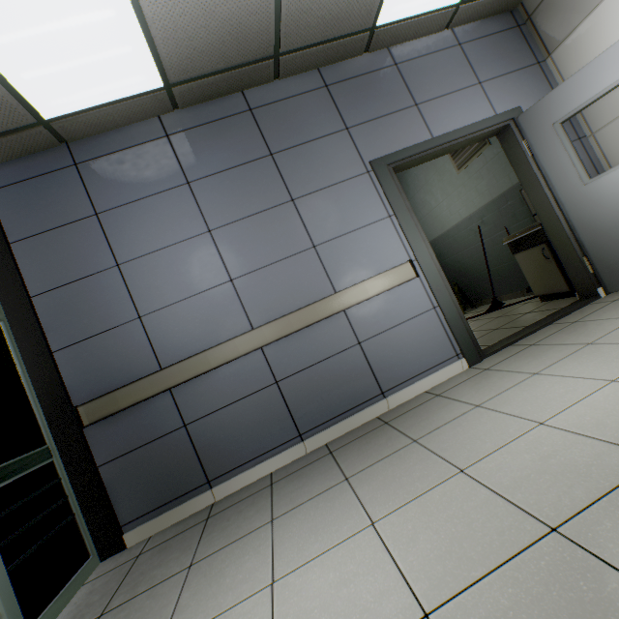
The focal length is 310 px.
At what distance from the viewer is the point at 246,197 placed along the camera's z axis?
112 inches

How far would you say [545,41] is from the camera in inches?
135

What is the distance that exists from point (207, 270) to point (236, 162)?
1063 millimetres

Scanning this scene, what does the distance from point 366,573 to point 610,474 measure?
97cm

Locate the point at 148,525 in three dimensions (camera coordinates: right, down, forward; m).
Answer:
(-1.25, 1.67, 2.39)

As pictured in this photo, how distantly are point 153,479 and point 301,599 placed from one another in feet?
5.78

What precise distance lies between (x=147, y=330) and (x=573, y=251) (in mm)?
4247

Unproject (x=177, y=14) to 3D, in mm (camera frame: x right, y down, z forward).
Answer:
(-913, -2037, 2141)

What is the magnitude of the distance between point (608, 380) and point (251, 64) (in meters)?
3.53

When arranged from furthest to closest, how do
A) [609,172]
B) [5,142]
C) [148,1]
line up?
[609,172], [5,142], [148,1]

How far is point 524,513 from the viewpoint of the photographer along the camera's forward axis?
1128 mm

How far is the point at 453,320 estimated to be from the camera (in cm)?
292

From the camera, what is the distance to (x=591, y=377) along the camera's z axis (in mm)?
1806

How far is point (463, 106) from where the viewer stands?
129 inches

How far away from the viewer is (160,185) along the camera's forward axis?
2762mm

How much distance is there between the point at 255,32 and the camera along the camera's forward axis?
2492 millimetres

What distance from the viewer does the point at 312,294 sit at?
281 cm

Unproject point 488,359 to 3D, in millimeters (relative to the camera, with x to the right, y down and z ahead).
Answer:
(1667, 463, 2875)

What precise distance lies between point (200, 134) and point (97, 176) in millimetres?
975

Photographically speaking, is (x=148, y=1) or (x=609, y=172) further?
(x=609, y=172)

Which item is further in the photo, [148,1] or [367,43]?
[367,43]

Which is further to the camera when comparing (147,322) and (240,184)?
(240,184)

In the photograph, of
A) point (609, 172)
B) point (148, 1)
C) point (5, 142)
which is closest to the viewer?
point (148, 1)
